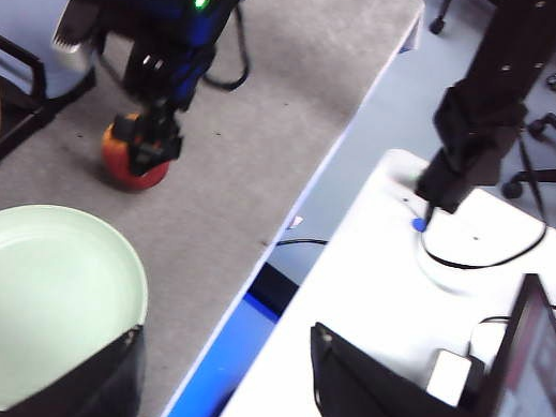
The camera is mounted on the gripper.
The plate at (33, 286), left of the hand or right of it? Left
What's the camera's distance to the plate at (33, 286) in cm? 46.7 cm
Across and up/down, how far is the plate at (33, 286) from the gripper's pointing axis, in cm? Left 18.8 cm / down 13.3 cm
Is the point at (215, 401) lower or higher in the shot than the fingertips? Lower
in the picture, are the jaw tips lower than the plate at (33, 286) Yes
